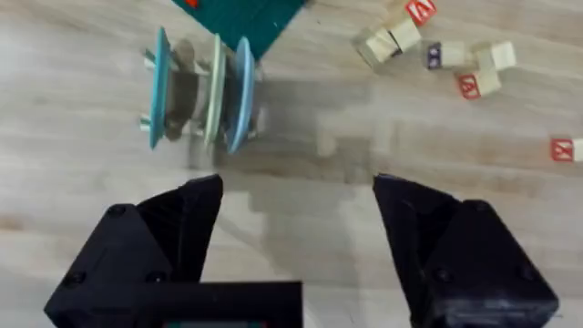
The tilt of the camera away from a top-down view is 10 deg.
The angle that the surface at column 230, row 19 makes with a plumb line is 88 deg.
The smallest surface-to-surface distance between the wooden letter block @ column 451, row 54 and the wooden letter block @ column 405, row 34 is 2.5 centimeters.
